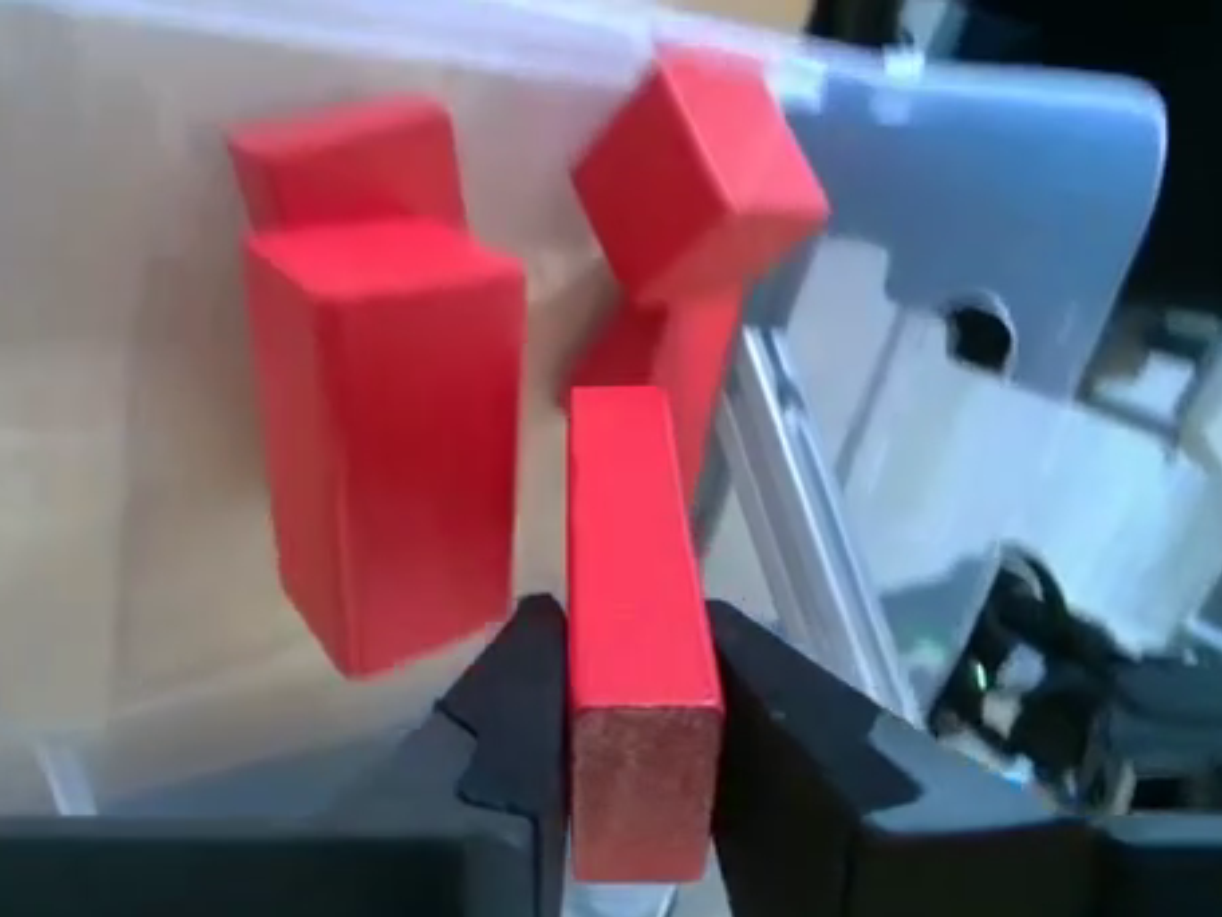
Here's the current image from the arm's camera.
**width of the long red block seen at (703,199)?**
approx. 0.038 metres

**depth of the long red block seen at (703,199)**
approx. 0.145 metres

